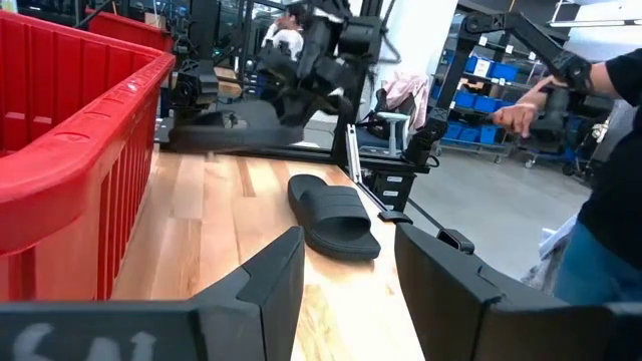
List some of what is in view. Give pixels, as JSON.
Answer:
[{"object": "person", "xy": [620, 196]}]

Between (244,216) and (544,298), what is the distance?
47.3 cm

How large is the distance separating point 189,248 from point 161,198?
142 mm

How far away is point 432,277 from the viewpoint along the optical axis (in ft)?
0.256

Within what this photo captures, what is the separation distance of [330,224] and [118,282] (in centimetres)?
25.7

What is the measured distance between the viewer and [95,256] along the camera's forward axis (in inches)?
8.28

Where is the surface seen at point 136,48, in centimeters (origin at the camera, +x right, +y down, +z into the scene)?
(-29.7, -21.5, 51.1)

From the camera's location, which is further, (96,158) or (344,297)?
(344,297)

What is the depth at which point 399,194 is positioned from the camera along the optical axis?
942 millimetres

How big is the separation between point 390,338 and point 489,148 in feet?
19.988

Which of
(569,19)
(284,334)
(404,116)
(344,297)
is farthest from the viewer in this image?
(569,19)

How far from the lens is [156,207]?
474 millimetres

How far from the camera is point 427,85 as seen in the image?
2810 millimetres

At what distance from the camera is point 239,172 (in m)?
0.665

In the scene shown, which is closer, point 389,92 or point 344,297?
point 344,297

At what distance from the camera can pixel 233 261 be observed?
0.395 m

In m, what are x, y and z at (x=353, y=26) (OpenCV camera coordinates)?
(0.050, -0.261, 0.537)

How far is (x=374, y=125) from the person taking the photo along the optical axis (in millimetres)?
3101
